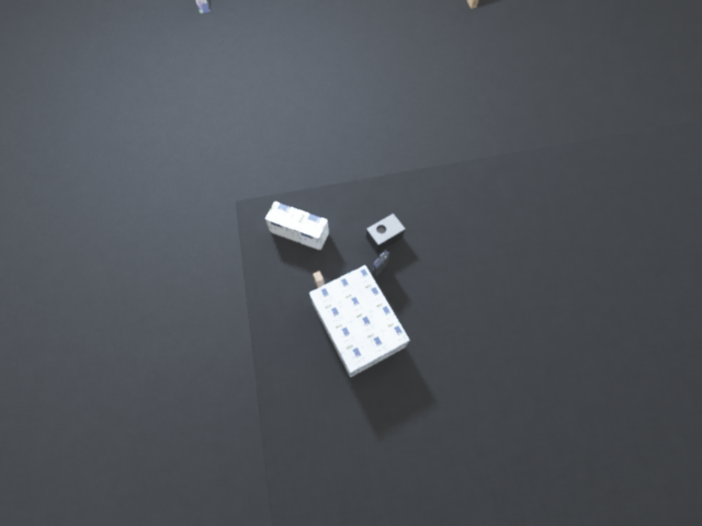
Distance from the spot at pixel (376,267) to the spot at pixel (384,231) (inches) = 4.8
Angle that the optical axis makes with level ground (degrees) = 67
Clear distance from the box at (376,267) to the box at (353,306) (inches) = 0.8
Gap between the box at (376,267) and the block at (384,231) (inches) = 1.2
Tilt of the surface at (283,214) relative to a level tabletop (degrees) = 0
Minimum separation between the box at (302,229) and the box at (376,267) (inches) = 5.9
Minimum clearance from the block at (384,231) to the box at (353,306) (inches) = 3.1
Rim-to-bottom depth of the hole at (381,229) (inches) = 0.7
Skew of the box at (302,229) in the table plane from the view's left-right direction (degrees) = 22
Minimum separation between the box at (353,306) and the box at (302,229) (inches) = 4.7
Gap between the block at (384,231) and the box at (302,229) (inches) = 3.9
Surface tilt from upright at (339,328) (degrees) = 90
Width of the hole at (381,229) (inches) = 1.0
